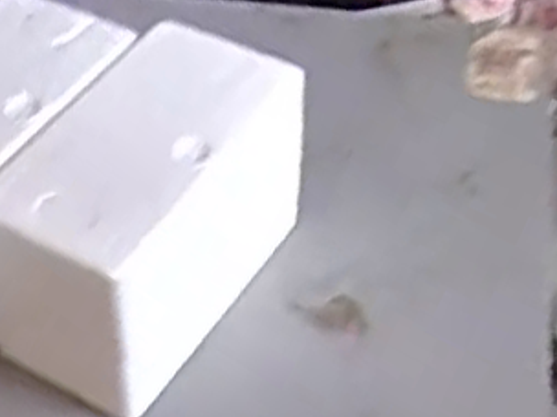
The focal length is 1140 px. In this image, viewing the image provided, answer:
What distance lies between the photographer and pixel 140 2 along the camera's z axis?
1.106 metres

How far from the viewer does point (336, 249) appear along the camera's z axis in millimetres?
864

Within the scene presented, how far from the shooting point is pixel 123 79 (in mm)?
755

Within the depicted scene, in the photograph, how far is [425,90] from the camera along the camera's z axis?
3.430ft

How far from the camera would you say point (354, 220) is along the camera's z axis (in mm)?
890

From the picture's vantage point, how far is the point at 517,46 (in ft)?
3.456

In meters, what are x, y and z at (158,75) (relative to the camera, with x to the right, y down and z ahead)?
(-0.081, -0.090, 0.769)

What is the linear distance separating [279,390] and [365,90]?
369mm

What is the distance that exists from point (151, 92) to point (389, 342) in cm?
24.7

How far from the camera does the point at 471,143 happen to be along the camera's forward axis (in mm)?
1039

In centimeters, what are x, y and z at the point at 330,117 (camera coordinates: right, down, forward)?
(4.6, -8.2, 104.3)

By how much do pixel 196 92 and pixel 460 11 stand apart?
0.976 metres

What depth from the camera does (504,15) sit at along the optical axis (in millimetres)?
1748

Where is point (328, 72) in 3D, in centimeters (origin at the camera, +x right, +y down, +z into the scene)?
(4.4, -12.2, 103.9)

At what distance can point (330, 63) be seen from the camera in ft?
3.401

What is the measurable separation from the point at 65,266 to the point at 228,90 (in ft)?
0.595
